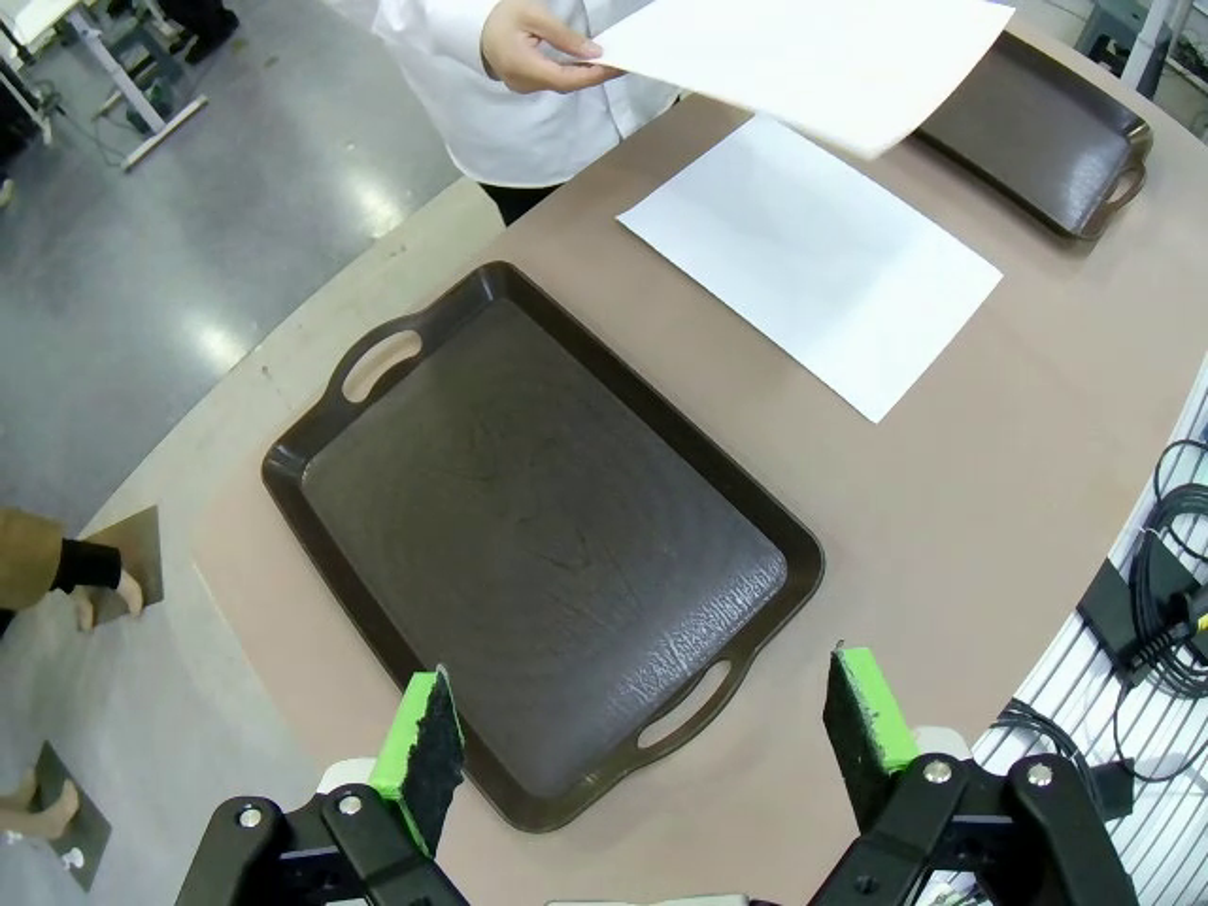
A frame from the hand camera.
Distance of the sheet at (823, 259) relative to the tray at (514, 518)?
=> 35.1 cm
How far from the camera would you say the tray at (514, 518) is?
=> 52.1 cm
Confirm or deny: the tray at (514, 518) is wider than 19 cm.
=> yes
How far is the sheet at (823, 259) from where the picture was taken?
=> 57.1 cm
